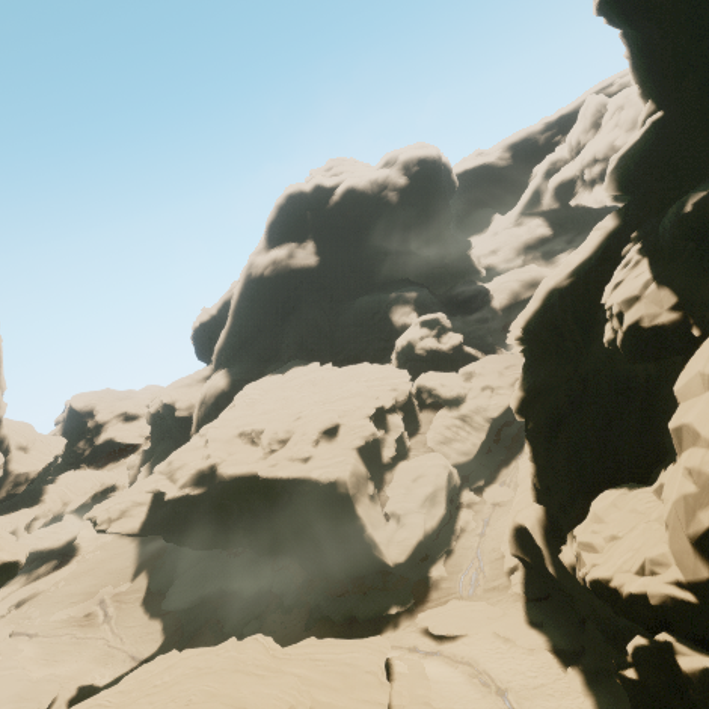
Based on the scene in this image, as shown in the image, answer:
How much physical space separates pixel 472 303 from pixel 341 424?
35407mm

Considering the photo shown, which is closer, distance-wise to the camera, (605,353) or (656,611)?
(656,611)

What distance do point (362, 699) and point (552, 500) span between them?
14208mm

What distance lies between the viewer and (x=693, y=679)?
13.4 meters

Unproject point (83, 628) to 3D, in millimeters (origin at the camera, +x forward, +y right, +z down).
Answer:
(58254, -34250, 34608)

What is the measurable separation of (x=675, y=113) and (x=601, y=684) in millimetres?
26504

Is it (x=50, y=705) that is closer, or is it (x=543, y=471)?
(x=543, y=471)

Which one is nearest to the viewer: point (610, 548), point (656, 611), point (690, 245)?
point (656, 611)

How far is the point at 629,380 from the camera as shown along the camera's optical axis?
884 inches

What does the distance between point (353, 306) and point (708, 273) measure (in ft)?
196

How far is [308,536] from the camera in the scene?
40.6 meters

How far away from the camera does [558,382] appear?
1016 inches

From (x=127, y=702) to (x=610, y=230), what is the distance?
33130mm

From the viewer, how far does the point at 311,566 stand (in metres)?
40.4

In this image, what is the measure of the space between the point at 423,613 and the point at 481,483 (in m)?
13.9

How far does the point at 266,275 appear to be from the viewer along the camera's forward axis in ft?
258

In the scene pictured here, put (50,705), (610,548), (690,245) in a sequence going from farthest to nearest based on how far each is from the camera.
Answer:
1. (50,705)
2. (690,245)
3. (610,548)

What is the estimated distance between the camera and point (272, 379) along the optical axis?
63.8 m

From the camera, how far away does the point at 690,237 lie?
18.2 m

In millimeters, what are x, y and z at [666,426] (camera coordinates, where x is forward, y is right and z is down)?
(20608, 12745, 2993)

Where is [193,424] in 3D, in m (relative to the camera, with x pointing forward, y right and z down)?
(78.02, -26.71, 11.70)

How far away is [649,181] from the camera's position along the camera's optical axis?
2139 cm
